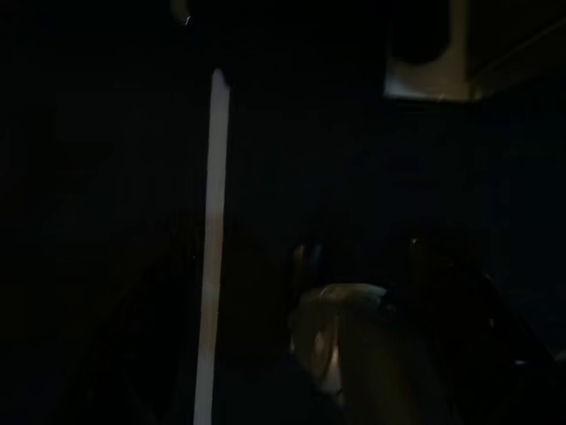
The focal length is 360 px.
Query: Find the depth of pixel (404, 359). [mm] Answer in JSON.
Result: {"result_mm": 81}
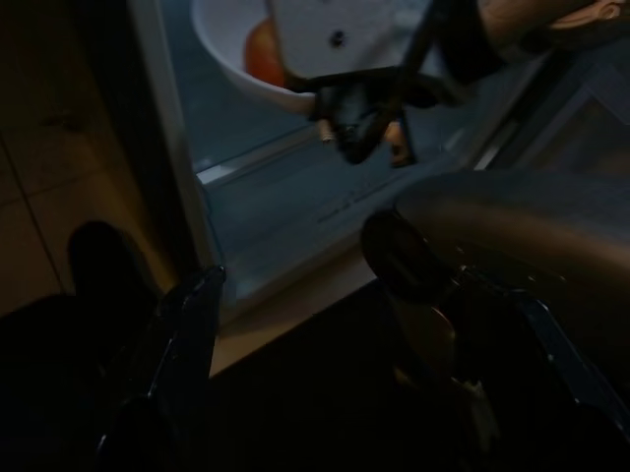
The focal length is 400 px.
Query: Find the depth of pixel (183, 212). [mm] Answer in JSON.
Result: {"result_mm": 303}
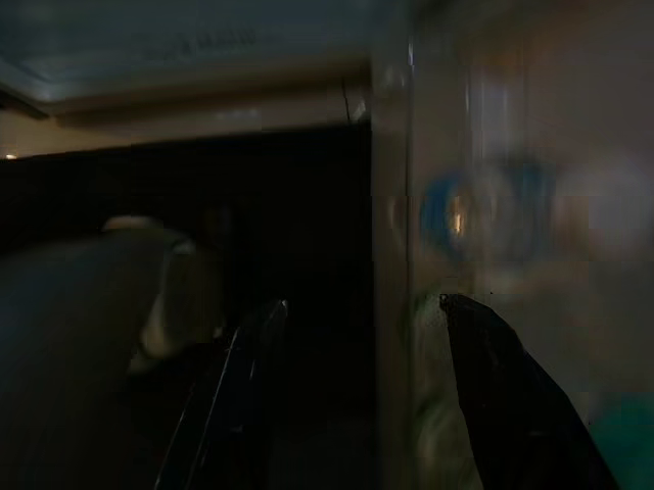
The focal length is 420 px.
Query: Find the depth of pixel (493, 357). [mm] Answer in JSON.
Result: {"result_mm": 84}
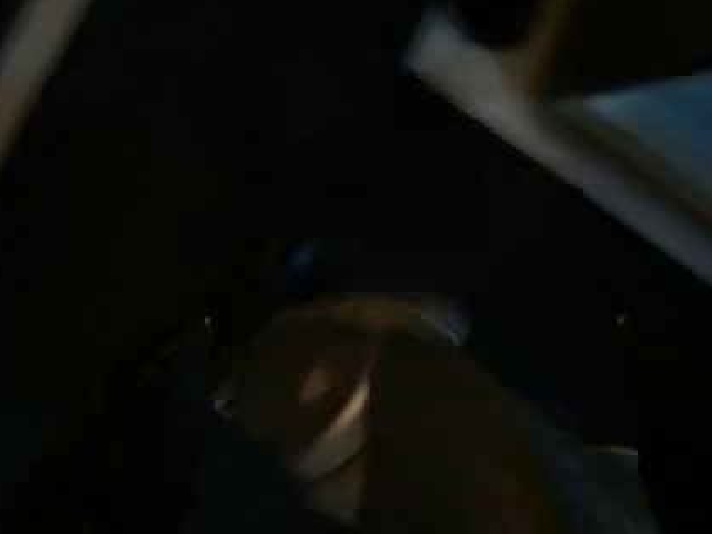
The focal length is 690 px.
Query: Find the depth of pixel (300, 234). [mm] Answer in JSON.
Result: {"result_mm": 605}
